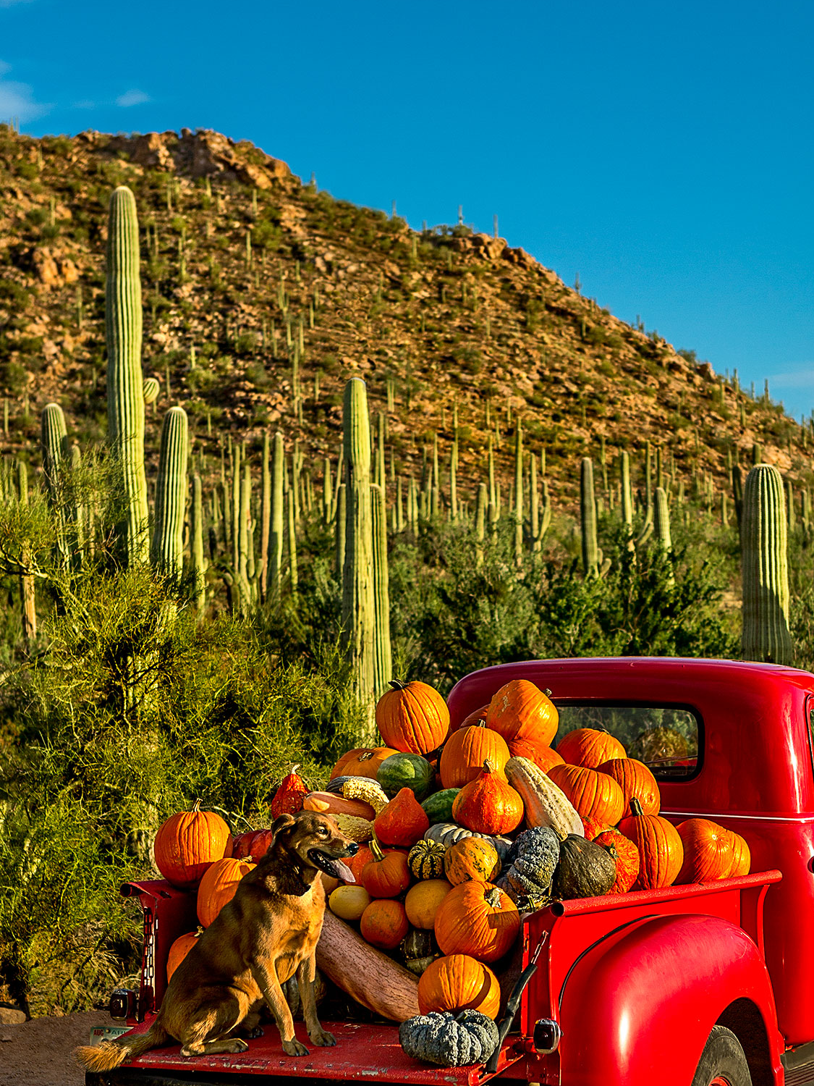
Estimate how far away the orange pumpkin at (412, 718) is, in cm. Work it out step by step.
Edge pixels: (375, 717), (450, 717)
Actual span ~ 29.8 cm
Span in pixels = 450 - 375 = 75 px
Focal length ~ 1360 px
Depth = focal length * actual span / span in pixels = 1360 * 29.8 / 75 = 540.4 cm
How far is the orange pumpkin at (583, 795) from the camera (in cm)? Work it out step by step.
Edge pixels: (565, 763), (612, 827)
Actual span ~ 28.8 cm
Span in pixels = sqrt((612 - 565)**2 + (827 - 763)**2) = 79 px
Depth = focal length * actual span / span in pixels = 1360 * 28.8 / 79 = 495.8 cm
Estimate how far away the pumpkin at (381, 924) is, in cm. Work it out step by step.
Edge pixels: (384, 898), (384, 950)
Actual span ~ 17.4 cm
Span in pixels = 950 - 898 = 52 px
Depth = focal length * actual span / span in pixels = 1360 * 17.4 / 52 = 455.1 cm
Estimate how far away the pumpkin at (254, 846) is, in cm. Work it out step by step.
Edge pixels: (232, 842), (272, 842)
Actual span ~ 14.5 cm
Span in pixels = 272 - 232 = 40 px
Depth = focal length * actual span / span in pixels = 1360 * 14.5 / 40 = 493.0 cm
